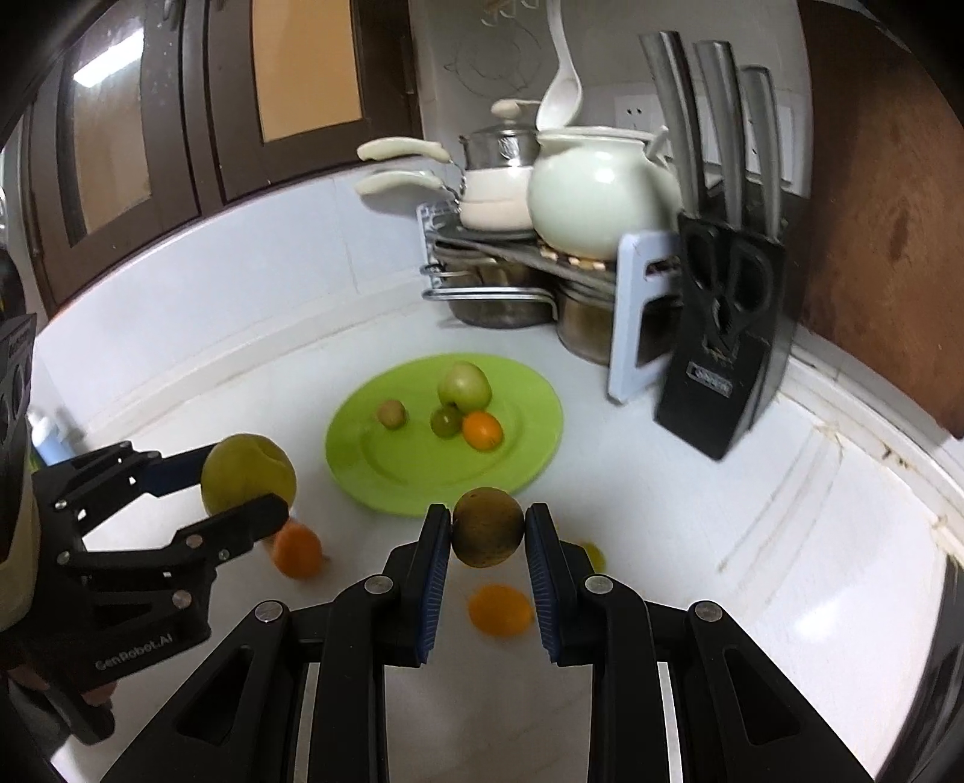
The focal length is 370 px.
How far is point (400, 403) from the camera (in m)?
0.351
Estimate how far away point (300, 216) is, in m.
0.443
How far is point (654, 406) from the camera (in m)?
0.354
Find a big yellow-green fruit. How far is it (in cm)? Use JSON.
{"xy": [246, 466], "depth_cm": 13.5}
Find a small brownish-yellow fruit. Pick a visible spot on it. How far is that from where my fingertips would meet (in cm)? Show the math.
Where the fingertips would meet: pixel (490, 516), depth ≈ 12.9 cm
Small brownish-yellow fruit: pixel (487, 517), depth ≈ 11.7 cm
Ahead = object depth − fingertip depth = 11.7 − 12.9 = -1.2 cm
Right of the fingertips ≈ -0.1 cm
Down from the fingertips ≈ -0.3 cm
Straight-line distance = √(ahead² + right² + down²) = √((-1.2)² + (-0.1)² + (-0.3)²) = 1.2 cm
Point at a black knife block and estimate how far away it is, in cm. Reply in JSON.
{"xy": [714, 395], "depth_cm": 26.8}
